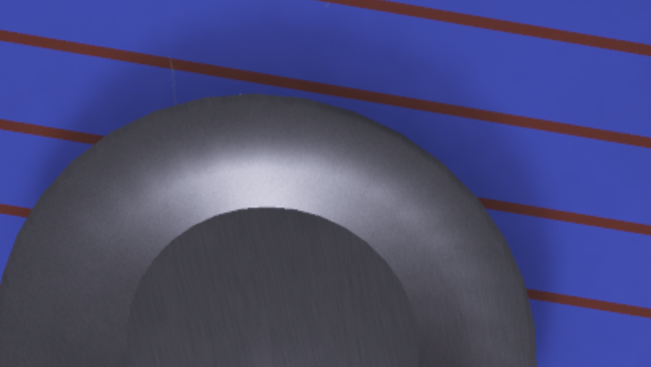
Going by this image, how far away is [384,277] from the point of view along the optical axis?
28.1cm

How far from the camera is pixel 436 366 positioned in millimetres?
283

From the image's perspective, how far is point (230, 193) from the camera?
0.915 ft

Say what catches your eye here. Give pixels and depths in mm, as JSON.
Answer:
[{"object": "plate", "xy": [269, 303], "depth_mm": 289}]

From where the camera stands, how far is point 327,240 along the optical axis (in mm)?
281

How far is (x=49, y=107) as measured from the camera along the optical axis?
0.288 m

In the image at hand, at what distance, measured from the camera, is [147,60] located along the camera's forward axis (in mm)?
280

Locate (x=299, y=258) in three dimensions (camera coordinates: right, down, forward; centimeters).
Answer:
(-1.0, 3.0, 28.4)

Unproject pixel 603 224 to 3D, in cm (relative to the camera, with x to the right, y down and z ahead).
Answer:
(11.1, 1.6, 27.1)

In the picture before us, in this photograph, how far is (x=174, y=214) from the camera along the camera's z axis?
0.929 feet

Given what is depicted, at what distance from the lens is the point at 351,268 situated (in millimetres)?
282

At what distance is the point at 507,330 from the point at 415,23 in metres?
0.123
